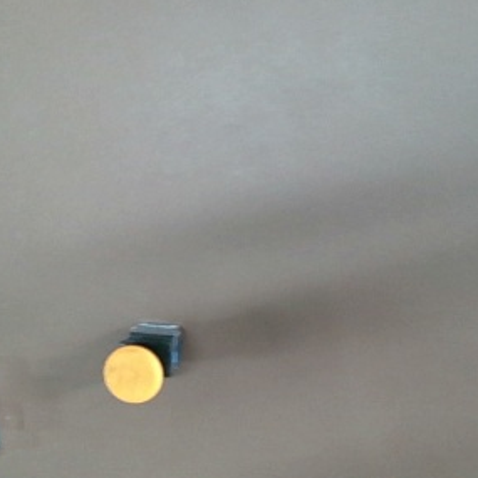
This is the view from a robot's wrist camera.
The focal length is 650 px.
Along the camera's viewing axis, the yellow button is 43cm out.
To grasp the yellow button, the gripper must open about 4cm.
